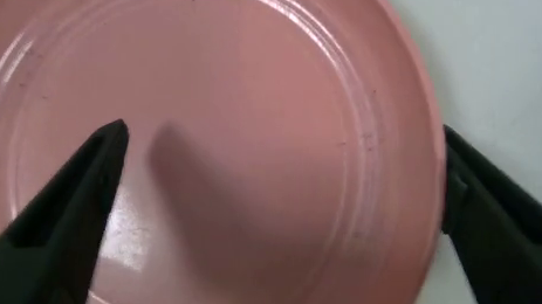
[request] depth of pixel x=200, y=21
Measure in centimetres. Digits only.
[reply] 13.2
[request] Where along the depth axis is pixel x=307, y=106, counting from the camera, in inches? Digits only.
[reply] 5.0
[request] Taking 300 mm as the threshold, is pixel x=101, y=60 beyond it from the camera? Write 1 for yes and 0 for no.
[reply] 0
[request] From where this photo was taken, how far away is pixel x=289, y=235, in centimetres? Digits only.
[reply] 12.7
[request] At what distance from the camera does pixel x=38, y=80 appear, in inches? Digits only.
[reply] 5.4
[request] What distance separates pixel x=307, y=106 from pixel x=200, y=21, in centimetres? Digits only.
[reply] 4.8
